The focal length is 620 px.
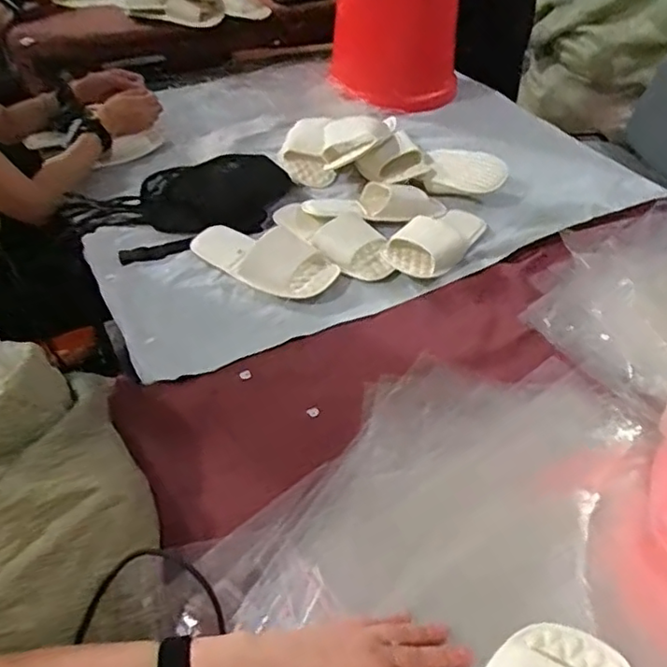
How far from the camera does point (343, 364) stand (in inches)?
30.96

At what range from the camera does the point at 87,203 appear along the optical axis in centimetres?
102.1

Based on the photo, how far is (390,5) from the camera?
1325mm

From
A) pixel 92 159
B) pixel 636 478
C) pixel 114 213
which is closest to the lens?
pixel 636 478

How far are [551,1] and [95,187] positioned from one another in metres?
2.186

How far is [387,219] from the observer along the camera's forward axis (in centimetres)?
101.2

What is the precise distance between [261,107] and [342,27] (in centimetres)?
26.2

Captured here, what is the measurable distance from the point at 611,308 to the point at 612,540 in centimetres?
33.3

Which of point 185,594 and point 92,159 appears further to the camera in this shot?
point 92,159

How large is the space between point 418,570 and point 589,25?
101.07 inches

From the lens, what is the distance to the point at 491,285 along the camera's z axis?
0.908 metres

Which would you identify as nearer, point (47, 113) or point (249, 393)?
point (249, 393)

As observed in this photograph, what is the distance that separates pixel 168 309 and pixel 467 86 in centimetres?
94.4

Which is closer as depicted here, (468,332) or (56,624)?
(56,624)

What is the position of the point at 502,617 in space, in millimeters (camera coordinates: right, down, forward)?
(147, 248, 537)

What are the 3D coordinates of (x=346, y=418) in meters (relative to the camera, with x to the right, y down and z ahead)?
(0.015, 0.099, 0.721)

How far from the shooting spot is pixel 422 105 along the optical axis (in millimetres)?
1356

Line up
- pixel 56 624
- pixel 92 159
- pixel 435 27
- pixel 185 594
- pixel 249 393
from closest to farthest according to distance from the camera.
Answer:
pixel 56 624 → pixel 185 594 → pixel 249 393 → pixel 92 159 → pixel 435 27

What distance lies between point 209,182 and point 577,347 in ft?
2.099

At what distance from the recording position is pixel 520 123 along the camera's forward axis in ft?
4.410

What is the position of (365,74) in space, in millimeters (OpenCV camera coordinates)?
(78, -626, 1485)

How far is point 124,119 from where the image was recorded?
3.867ft

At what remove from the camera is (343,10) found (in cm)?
132.5
